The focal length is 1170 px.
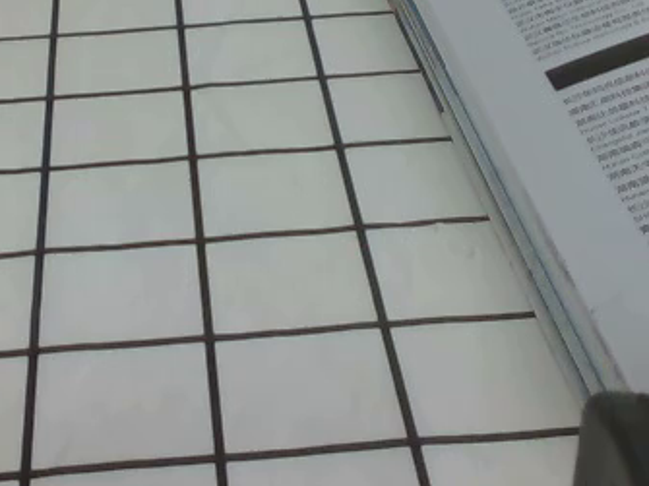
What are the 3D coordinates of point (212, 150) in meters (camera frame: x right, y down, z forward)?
(-0.039, -0.032, 0.405)

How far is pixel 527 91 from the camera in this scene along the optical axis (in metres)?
0.402

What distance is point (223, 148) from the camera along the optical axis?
1.332 feet

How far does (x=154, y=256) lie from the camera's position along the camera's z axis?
1.202 feet

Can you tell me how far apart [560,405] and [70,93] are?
210 mm

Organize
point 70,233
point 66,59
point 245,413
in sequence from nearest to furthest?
point 245,413
point 70,233
point 66,59

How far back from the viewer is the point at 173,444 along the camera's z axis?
315 mm

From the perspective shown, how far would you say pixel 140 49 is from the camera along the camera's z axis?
0.448 meters

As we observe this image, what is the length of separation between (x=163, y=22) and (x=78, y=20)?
35mm

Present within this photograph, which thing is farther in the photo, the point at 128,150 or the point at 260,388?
the point at 128,150

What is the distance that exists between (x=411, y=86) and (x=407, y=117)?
0.062 feet

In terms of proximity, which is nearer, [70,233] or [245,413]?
[245,413]

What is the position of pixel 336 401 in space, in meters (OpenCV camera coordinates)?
(0.003, 0.044, 0.328)

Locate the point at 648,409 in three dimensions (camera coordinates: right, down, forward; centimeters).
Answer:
(2.8, 1.5, 10.9)

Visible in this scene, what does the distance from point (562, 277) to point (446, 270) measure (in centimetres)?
3.4

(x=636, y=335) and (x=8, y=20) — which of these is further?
(x=8, y=20)

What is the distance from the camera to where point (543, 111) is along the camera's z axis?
39.4 centimetres

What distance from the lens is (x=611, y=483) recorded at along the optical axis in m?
0.104

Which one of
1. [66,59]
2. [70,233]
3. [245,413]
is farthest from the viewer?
[66,59]

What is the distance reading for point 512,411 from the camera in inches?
12.94

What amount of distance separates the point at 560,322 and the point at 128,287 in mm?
128

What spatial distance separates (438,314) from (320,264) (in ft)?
0.130

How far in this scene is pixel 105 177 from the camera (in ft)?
1.290
